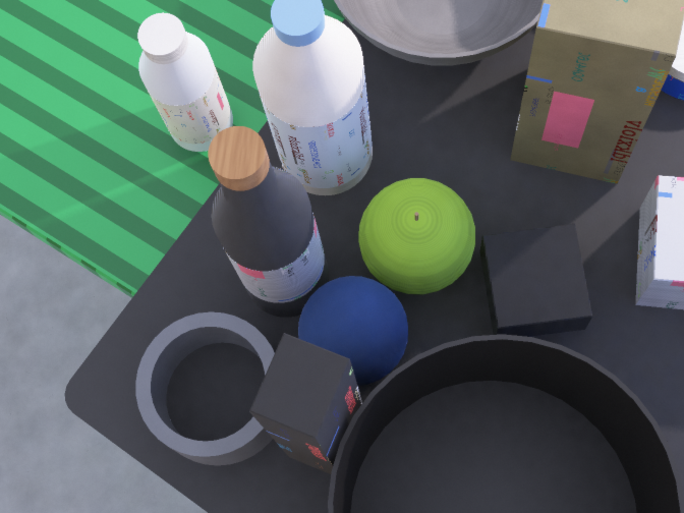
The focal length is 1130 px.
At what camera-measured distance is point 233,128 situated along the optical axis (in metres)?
0.590

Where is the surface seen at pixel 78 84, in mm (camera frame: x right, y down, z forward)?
(-202, -132, 865)

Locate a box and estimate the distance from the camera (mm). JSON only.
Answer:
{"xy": [594, 82], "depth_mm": 675}

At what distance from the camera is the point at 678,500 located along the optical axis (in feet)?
2.073

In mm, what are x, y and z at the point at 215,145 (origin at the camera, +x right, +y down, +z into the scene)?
(-66, -58, 588)

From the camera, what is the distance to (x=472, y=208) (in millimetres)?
812

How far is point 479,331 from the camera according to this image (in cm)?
78.5

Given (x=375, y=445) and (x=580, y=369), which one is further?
(x=375, y=445)

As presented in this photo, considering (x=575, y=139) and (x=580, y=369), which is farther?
(x=575, y=139)

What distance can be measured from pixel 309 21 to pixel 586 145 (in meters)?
0.230

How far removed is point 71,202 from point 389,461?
303 mm

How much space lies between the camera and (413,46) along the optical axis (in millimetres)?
840

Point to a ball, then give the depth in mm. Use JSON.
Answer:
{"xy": [357, 325], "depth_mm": 717}

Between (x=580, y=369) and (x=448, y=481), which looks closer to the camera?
(x=580, y=369)

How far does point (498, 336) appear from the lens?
0.666m

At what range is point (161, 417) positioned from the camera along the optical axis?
0.738 m

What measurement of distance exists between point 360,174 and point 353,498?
0.229 metres

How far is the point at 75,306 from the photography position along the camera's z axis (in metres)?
1.704

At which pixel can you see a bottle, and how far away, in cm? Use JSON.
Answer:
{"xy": [265, 224], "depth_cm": 64.0}

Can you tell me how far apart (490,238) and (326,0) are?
0.242 meters
